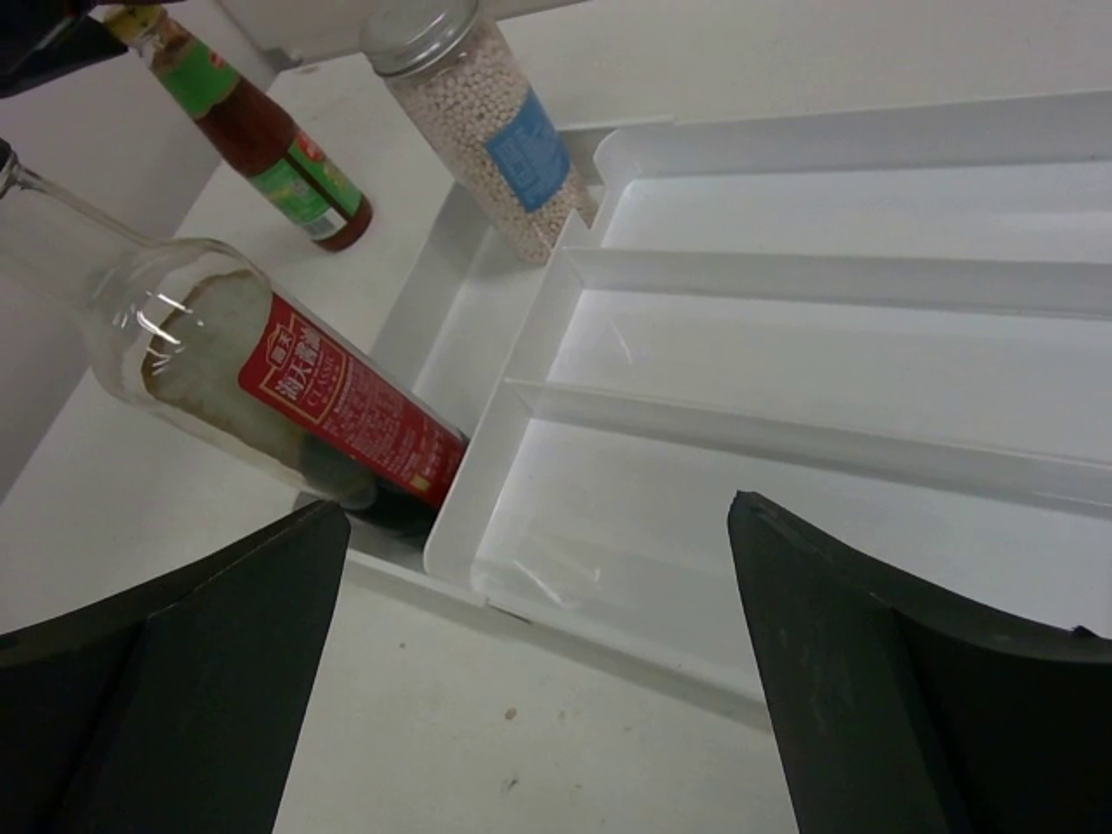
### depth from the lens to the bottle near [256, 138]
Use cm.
Depth: 43.4 cm.

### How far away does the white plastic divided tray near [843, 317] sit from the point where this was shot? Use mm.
It's 310 mm away.

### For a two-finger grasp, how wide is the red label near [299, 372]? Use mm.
Best guess: 34 mm.

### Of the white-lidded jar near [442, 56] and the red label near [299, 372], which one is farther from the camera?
The white-lidded jar is the farther one.

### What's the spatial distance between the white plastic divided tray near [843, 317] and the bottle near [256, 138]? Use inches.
It's about 14.6 in.

